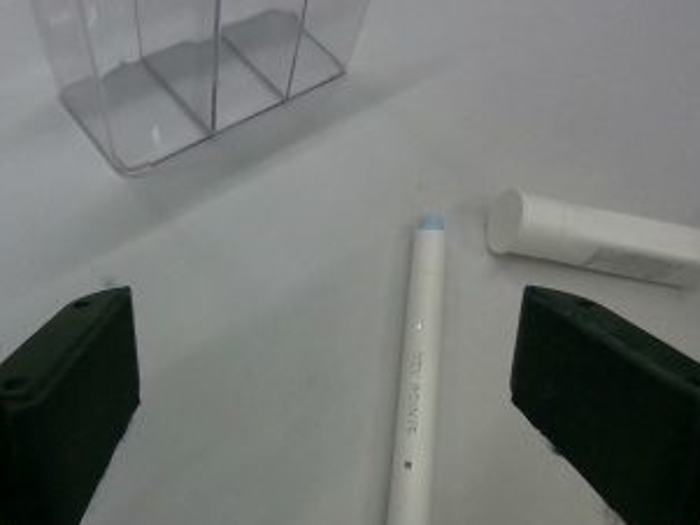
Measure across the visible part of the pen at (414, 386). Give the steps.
Actual size ≈ 1.2 cm
Edges: (400, 385), (437, 389)
Size in the image = sqrt((437 - 400)^2 + (389 - 385)^2) = 37 px
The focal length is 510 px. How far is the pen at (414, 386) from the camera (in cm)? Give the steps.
Depth = focal length * actual size / size in the image = 510 * 1.2 / 37 = 16.5 cm
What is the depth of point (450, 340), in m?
0.190
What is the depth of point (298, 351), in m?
0.179
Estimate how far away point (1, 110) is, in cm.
21.1
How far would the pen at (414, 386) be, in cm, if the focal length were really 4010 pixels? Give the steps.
Depth = focal length * actual size / size in the image = 4010 * 1.2 / 37 = 130.1 cm
